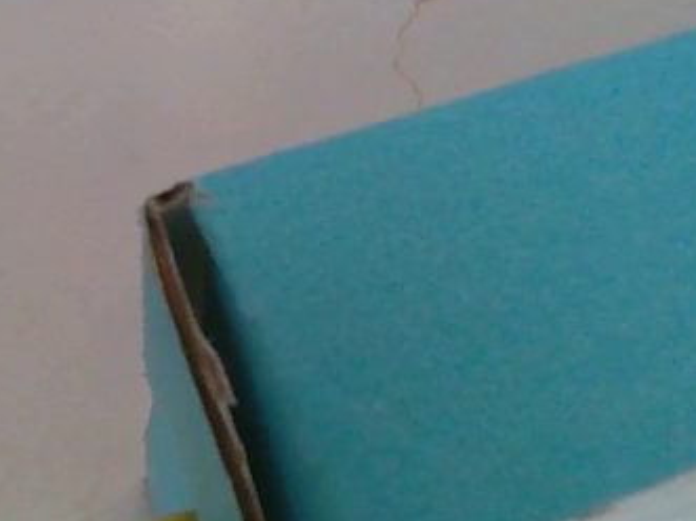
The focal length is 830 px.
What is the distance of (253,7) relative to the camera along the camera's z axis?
22.1 cm

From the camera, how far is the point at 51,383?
168mm

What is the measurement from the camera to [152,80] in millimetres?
205

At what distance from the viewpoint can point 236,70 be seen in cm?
21.1

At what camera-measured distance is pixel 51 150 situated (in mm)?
191

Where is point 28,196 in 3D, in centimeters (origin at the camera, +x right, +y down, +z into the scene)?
(-7.5, -1.5, 18.4)

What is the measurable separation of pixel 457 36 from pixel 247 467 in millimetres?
197

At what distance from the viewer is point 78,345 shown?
0.172 metres

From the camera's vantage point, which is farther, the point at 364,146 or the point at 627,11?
the point at 627,11

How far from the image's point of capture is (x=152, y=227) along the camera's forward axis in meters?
0.055

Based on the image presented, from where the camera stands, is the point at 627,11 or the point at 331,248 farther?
the point at 627,11

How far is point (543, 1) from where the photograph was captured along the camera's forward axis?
24.3 cm

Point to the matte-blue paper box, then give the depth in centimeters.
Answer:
[535, 320], 5.5 centimeters

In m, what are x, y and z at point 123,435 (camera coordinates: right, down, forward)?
(-0.047, 0.036, 0.167)

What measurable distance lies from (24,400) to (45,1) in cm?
10.8

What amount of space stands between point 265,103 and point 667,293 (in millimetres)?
163

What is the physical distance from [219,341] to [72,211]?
0.144 metres

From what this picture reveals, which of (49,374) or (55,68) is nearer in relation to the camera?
(49,374)
